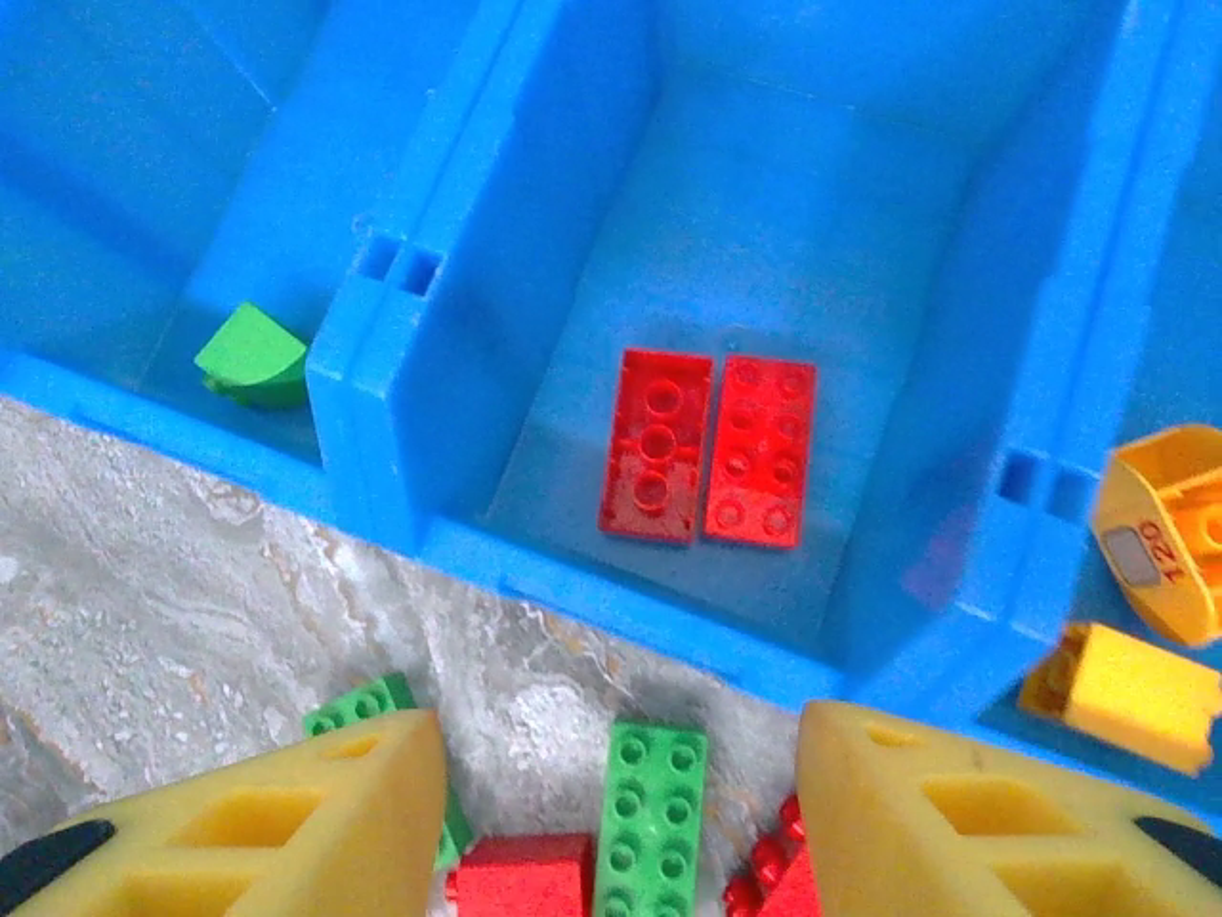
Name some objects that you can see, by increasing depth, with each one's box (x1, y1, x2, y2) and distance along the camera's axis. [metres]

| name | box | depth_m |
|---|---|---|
| blue plastic bin | [0, 0, 1222, 816] | 0.182 |
| yellow toy brick | [1020, 623, 1222, 776] | 0.215 |
| yellow toy brick | [1092, 424, 1222, 648] | 0.220 |
| red toy brick | [445, 835, 594, 917] | 0.224 |
| green toy brick | [592, 722, 706, 917] | 0.235 |
| red toy brick | [705, 357, 817, 548] | 0.255 |
| red toy brick | [600, 350, 712, 543] | 0.255 |
| green toy brick | [195, 302, 307, 409] | 0.260 |

